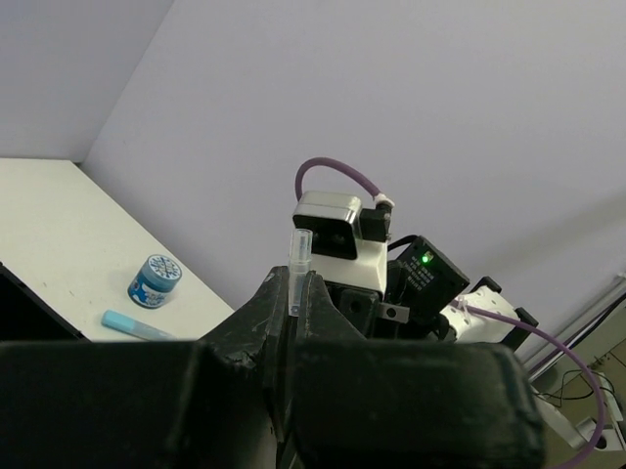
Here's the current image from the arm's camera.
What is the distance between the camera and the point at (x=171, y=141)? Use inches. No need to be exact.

Around 33 in.

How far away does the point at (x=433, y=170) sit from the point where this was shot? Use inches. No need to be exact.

The depth is 28 in.

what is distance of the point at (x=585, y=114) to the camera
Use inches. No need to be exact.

The depth is 24 in.

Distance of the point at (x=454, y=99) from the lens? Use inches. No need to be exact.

Maybe 26 in.

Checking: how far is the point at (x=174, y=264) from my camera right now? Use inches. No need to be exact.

27 in.

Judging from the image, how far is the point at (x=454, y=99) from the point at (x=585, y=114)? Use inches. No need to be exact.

Somewhere around 8 in.

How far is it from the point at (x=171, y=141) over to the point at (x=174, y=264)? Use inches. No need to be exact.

Just about 12 in.

